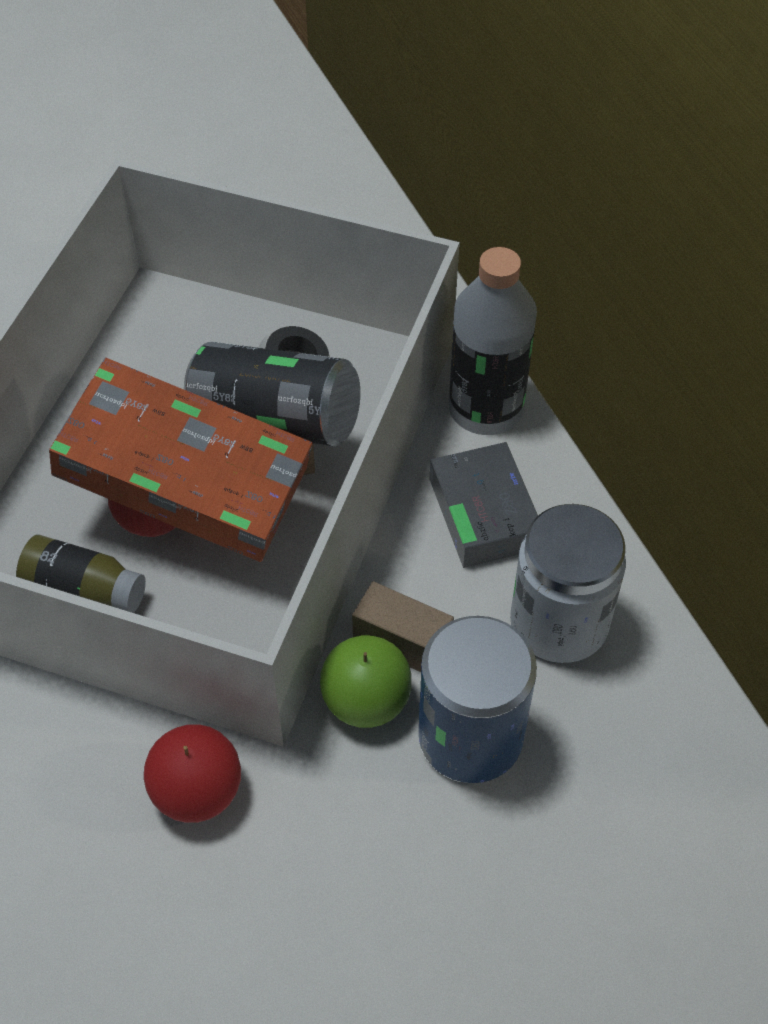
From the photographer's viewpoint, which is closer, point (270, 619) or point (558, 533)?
point (558, 533)

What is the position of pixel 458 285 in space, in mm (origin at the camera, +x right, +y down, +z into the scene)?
(67, -203, 1208)

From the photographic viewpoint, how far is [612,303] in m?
1.586

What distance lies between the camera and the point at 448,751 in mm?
900

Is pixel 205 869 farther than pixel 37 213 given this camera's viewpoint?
No

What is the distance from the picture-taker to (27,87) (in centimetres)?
136.6

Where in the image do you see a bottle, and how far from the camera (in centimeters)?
(492,346), 102.1 centimeters

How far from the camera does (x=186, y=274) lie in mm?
1202

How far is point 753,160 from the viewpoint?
1225mm

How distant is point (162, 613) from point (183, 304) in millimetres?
316

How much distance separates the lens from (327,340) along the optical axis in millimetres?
1166

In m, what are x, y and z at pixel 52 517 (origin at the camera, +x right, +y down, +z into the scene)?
(-0.260, 0.004, 1.060)

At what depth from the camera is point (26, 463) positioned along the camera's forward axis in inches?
42.92

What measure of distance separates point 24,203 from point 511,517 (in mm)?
577

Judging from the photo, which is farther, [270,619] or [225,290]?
[225,290]

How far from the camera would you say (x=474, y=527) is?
102.4 centimetres

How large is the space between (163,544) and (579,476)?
0.335 metres

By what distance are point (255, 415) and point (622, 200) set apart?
648 mm
